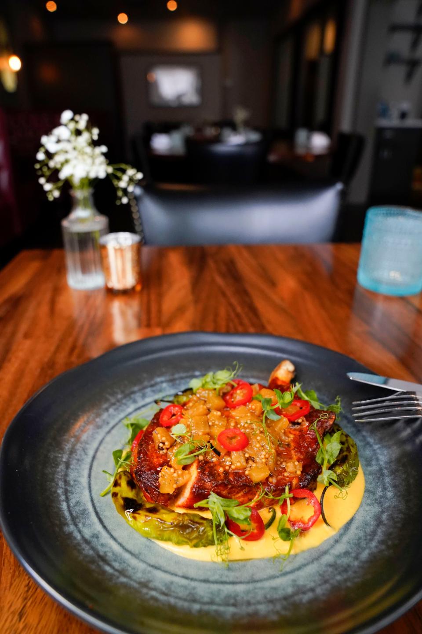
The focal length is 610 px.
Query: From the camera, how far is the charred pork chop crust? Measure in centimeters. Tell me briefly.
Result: Depth: 43.2 cm.
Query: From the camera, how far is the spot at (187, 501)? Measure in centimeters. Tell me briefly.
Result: Depth: 42.9 cm.
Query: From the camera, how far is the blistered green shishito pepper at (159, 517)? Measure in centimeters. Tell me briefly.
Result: Depth: 40.8 cm.
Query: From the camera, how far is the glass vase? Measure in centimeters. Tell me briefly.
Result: Depth: 78.0 cm.
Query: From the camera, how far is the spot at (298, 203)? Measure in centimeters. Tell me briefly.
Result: Depth: 110.6 cm.
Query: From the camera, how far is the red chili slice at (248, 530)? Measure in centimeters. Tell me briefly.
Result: Depth: 39.7 cm.
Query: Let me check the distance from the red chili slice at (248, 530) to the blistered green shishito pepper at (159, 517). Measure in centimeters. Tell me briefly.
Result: Around 6.0 cm, point to point.
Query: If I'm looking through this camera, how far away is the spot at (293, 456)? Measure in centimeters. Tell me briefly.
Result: Roughly 45.1 cm from the viewpoint.
